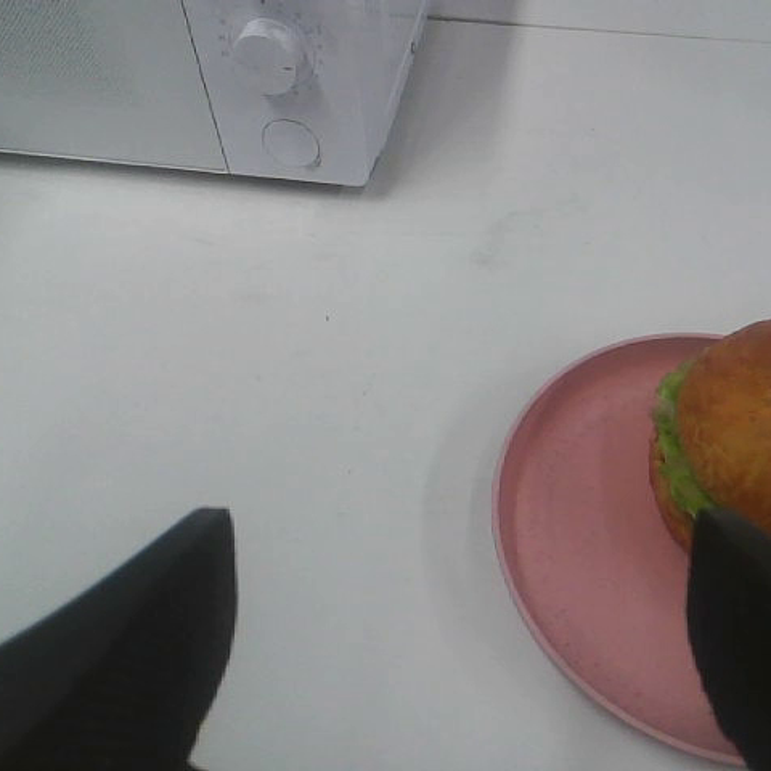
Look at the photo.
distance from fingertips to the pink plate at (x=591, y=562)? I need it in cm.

approximately 25.5 centimetres

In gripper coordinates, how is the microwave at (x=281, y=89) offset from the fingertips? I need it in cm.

9.5 centimetres left; 5.0 centimetres up; 37.5 centimetres forward

